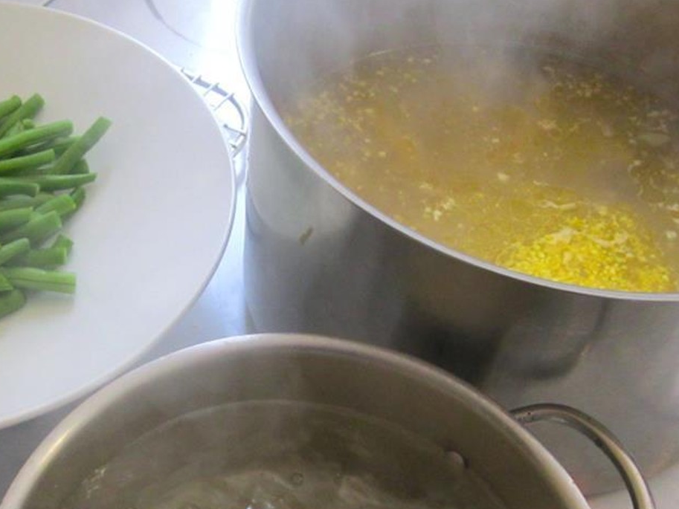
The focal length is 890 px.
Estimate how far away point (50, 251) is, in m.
0.639
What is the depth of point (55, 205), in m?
0.668
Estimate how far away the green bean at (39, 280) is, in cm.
62.2
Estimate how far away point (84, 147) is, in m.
0.712
